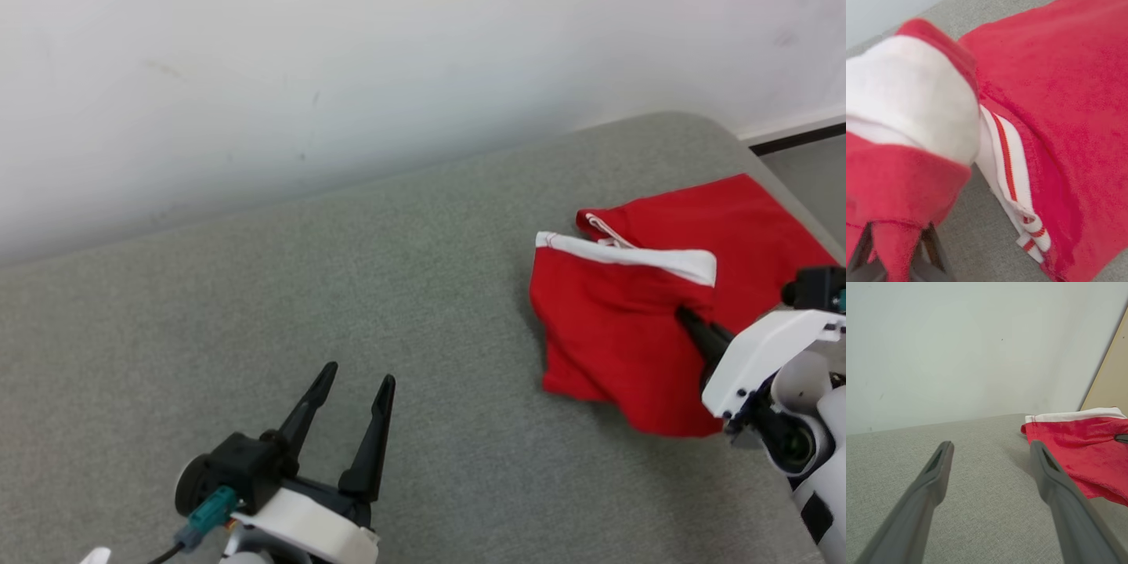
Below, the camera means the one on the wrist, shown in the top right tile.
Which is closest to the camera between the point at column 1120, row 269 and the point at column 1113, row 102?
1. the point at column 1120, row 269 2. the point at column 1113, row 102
1
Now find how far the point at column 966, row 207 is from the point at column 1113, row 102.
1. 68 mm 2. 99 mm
2
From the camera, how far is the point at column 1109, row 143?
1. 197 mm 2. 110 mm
1
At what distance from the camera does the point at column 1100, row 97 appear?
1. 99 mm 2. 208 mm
2
